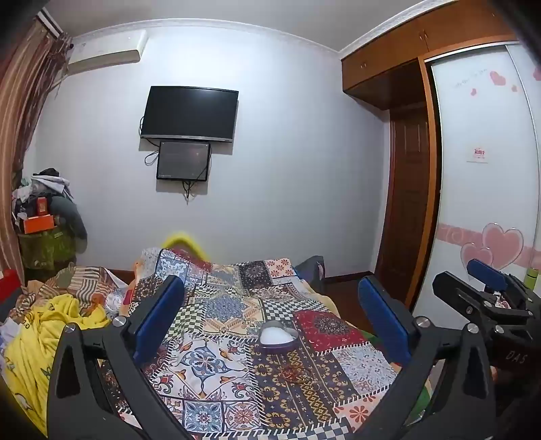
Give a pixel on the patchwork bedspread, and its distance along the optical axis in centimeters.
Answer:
(216,358), 35.6 centimeters

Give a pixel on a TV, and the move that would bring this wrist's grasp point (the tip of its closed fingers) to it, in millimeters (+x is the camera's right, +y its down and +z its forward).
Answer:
(189, 113), offset (-615, -824, 1212)

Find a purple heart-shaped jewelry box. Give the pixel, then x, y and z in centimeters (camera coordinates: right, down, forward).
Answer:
[278, 337], at (1.8, 29.3, 44.9)

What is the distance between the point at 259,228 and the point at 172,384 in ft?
4.936

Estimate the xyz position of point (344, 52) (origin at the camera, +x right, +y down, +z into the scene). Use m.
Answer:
(0.794, -1.782, 1.617)

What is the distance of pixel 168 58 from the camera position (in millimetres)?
1230

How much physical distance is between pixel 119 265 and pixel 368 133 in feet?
9.000

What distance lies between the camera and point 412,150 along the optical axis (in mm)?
1691

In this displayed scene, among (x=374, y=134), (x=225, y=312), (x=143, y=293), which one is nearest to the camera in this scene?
(x=225, y=312)

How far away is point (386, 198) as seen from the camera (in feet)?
6.790

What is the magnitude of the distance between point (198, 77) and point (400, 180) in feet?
7.166

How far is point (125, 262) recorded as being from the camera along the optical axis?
1.402 m

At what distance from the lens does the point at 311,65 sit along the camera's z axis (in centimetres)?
163.9

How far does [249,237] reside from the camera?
5.638ft

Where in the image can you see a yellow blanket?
(50, 325)

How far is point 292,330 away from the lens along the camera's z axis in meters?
0.465

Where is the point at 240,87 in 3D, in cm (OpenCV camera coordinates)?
(-25.8, -109.4, 148.9)

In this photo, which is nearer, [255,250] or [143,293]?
[143,293]

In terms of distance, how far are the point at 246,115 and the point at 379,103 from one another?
1.488 meters

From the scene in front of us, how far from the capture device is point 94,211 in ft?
4.090

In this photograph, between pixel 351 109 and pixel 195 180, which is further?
pixel 351 109
